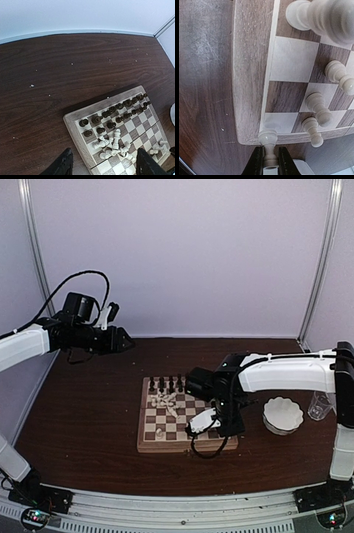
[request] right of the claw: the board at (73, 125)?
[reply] no
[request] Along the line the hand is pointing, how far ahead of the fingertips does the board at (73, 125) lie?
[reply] 153 mm
